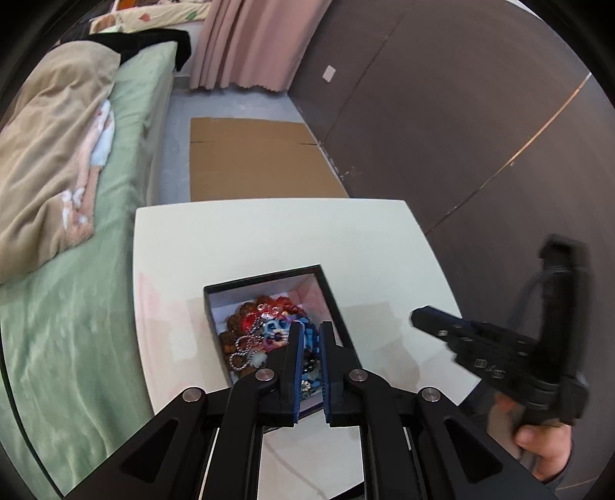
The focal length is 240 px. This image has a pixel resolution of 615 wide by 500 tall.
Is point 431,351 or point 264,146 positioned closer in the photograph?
point 431,351

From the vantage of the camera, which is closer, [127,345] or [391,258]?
[127,345]

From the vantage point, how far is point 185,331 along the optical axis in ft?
0.626

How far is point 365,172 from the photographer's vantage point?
0.944 m

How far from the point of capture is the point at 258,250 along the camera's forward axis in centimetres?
26.0

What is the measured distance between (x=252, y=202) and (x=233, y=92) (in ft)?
4.862

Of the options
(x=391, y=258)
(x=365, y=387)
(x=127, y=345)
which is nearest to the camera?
(x=365, y=387)

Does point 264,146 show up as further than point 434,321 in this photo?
Yes

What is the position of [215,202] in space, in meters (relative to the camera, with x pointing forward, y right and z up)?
(0.265, -0.114, 0.078)

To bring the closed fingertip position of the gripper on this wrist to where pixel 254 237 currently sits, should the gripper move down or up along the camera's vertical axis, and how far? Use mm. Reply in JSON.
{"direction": "up", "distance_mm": 68}

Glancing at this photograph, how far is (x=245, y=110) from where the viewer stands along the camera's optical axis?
113.4 cm

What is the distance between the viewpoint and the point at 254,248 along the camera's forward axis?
10.18 inches

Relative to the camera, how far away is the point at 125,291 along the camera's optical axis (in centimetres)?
18.9

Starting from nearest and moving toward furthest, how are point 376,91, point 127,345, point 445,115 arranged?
point 127,345
point 445,115
point 376,91

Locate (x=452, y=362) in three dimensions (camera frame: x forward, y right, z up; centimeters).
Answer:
(28.9, 21.6, -14.4)

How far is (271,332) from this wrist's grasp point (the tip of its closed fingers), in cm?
7.3

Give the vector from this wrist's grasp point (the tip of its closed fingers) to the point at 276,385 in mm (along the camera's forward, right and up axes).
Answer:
(-59, -11, -5)

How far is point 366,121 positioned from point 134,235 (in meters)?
0.995

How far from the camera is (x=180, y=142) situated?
85.6 centimetres

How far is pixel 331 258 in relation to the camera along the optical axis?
0.294 meters

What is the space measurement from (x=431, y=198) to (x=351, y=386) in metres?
0.792

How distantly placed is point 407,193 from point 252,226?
0.699m

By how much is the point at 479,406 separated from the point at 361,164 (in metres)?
1.089

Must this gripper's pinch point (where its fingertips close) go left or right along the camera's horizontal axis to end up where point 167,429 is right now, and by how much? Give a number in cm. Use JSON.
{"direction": "left", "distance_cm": 4.0}

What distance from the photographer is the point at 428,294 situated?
33.1cm

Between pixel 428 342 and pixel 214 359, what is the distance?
27.2 cm

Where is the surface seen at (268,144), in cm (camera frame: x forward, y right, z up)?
(104.7, -20.1, 60.8)
